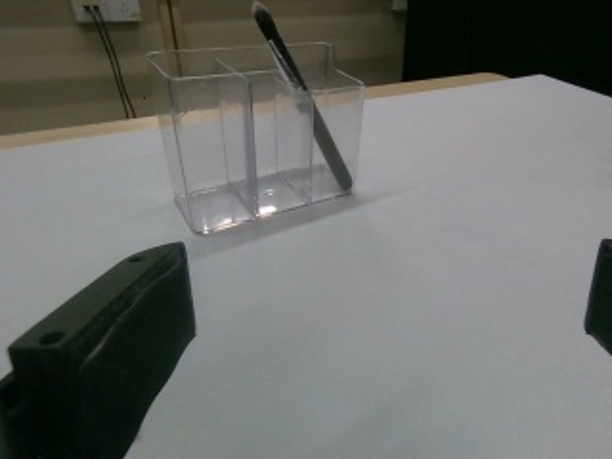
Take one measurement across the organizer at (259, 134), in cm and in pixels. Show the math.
Physical span ≈ 11.4 cm
Opposite edges: (251, 47), (276, 213)
Span in the image = √((276 - 251)² + (213 - 47)²) = 168 px
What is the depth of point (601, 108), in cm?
55.7
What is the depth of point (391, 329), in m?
0.218
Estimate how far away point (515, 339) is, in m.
0.218
